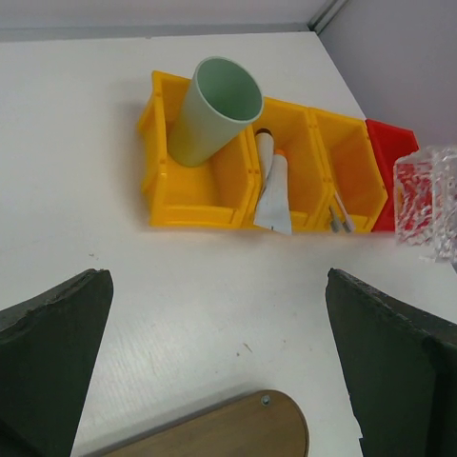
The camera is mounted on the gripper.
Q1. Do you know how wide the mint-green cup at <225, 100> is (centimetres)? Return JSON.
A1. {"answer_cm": 7.6}

